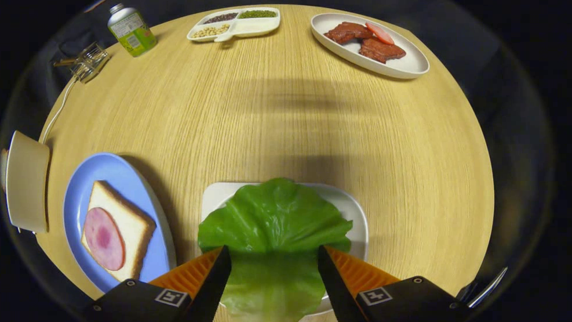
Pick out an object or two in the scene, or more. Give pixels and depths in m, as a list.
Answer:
- round pale wooden table (305,132): 0.185 m
- white square tray (357,213): 0.150 m

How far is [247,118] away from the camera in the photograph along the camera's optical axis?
18.9 centimetres

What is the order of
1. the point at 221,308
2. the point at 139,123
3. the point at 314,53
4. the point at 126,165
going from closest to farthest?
the point at 221,308
the point at 126,165
the point at 139,123
the point at 314,53

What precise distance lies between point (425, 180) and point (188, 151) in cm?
25.9

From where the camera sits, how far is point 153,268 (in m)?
0.124

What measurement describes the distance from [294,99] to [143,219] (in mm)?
208

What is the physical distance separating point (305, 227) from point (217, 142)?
12.3cm

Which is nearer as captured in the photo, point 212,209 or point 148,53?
point 212,209

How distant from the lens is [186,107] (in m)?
0.193

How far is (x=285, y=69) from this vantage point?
213mm

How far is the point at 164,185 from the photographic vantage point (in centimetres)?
16.2

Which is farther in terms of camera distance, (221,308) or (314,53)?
(314,53)

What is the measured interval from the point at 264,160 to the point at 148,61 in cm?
31.5

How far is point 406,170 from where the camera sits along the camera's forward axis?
0.175 metres

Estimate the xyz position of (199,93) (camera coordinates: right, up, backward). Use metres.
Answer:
(-0.103, 0.097, -0.201)

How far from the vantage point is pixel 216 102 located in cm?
19.5

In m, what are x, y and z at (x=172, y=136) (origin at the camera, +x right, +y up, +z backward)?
(-0.123, 0.034, -0.180)

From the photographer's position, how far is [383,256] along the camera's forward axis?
0.476ft
